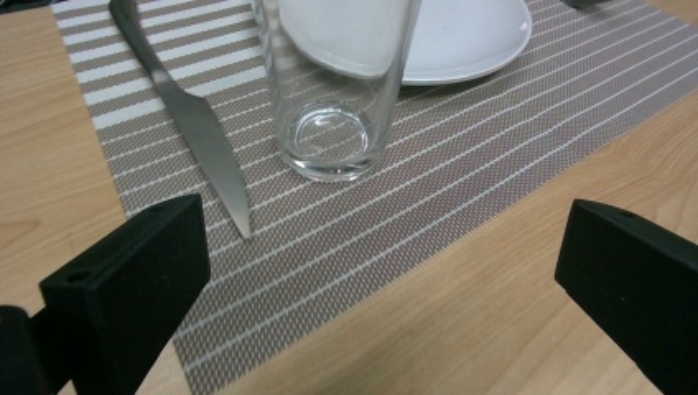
What is the distance between the camera and the knife? Don't guess: give "not visible" if it isn't shown. Answer: Its depth is about 7.8 inches.
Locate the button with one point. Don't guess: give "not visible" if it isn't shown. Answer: not visible
Which one's further back, the spot at pixel <252, 214> or the spot at pixel <170, 86>? Answer: The spot at pixel <170, 86>, it's more distant.
Find the distance between the spot at pixel <305, 104> and the camera. Answer: About 5.7 inches.
